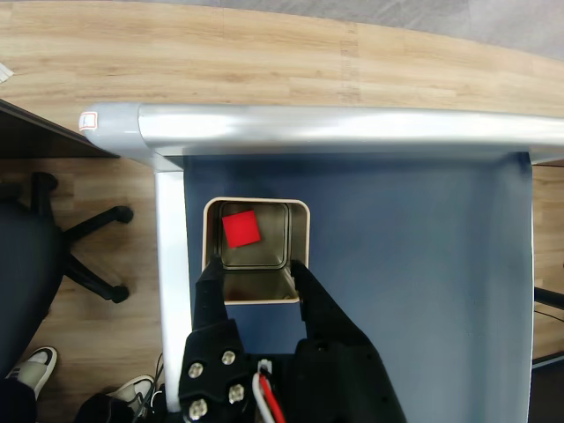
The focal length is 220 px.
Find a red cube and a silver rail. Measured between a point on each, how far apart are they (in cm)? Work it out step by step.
Red cube: pixel (240, 228), depth ≈ 21.9 cm
Silver rail: pixel (173, 265), depth ≈ 22.4 cm
Offset in the image plane ≈ 8.0 cm
Depth offset = 22.4 − 21.9 = 0.5 cm
Distance = √(offset in the image plane² + depth offset²) = √(8.0² + 0.5²) = 8.0 cm
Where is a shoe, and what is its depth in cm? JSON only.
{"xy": [31, 366], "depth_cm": 71.0}
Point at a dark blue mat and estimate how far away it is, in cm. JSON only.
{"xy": [405, 265], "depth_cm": 27.1}
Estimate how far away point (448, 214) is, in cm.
27.6
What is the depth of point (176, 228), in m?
0.224
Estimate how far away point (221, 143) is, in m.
0.140
